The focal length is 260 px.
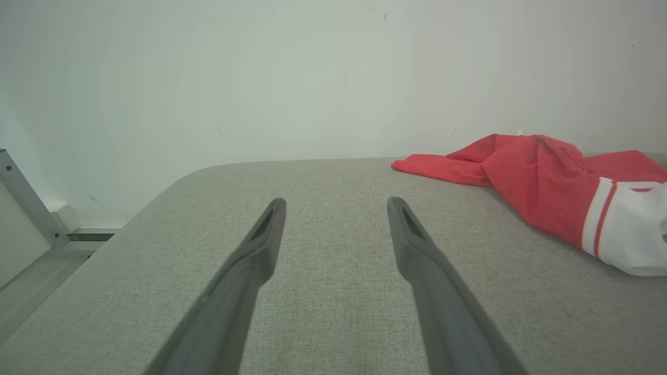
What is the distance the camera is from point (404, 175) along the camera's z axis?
401 millimetres

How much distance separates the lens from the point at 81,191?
72.0 cm

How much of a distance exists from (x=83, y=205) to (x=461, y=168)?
1.03 m

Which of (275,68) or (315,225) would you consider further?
(275,68)

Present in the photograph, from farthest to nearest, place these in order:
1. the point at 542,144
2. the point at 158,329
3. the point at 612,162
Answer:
the point at 542,144 → the point at 612,162 → the point at 158,329

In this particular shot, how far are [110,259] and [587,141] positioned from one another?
1007 millimetres

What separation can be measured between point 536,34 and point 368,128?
1.343 feet

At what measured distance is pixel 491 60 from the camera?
0.55m

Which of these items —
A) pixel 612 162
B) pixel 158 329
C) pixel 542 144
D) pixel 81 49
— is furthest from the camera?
pixel 81 49

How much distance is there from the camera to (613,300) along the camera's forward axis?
20.7 cm

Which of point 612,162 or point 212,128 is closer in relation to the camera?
point 612,162

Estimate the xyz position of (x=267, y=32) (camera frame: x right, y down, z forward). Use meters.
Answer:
(-0.143, -0.357, 0.532)

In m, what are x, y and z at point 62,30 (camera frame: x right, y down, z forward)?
(-0.621, -0.385, 0.528)

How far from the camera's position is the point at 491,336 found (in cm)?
6.0

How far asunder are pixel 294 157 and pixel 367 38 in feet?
1.05

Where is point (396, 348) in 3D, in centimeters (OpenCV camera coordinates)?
(4.7, 11.4, 19.0)

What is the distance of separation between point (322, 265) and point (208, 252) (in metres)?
0.13

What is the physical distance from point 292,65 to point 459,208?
46.9 centimetres

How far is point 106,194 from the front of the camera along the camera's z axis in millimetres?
722

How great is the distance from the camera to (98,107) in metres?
0.61

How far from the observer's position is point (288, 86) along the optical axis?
0.58 metres

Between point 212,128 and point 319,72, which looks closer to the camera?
point 319,72

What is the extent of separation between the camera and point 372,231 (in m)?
0.29
